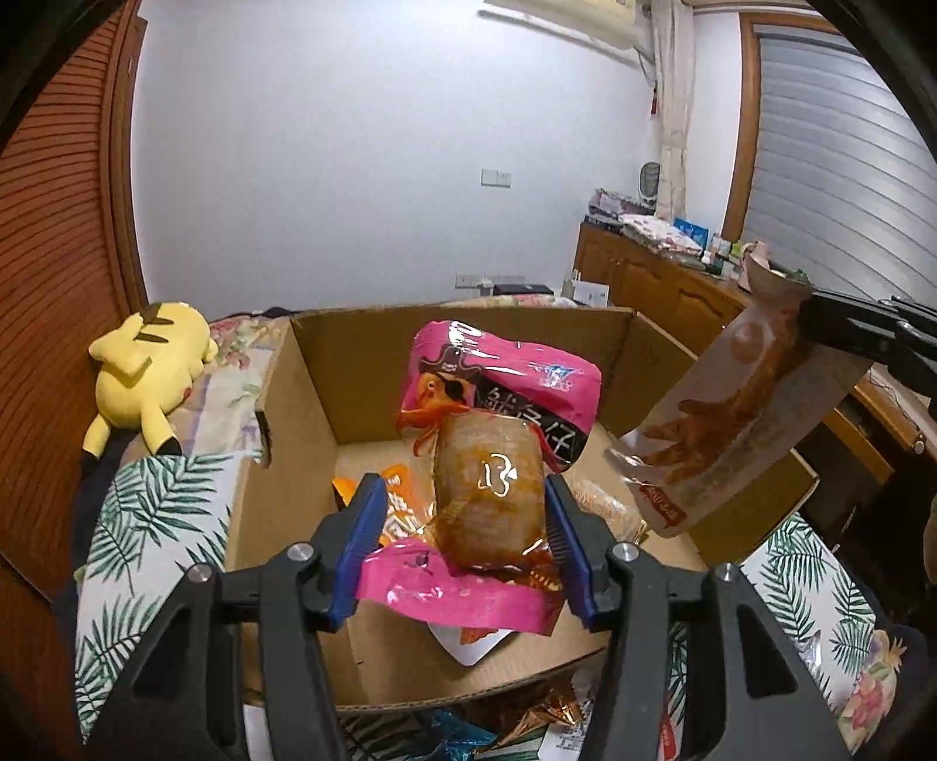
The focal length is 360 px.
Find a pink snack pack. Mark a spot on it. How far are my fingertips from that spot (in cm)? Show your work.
Where the fingertips would meet: pixel (465, 482), depth ≈ 13.1 cm
Pink snack pack: pixel (460, 366), depth ≈ 13.1 cm
Ahead = object depth - fingertip depth = 13.1 - 13.1 = 0.0 cm
Right of the fingertips ≈ -0.2 cm
Down from the fingertips ≈ -4.3 cm
Total distance = √(ahead² + right² + down²) = √(0.0² + (-0.2)² + (-4.3)²) = 4.3 cm
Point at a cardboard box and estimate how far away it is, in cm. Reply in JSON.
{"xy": [327, 408], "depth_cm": 28.0}
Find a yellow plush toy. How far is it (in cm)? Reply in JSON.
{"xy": [157, 371], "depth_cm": 56.3}
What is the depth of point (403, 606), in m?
0.076
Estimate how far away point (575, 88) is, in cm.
142.7
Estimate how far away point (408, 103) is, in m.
1.315
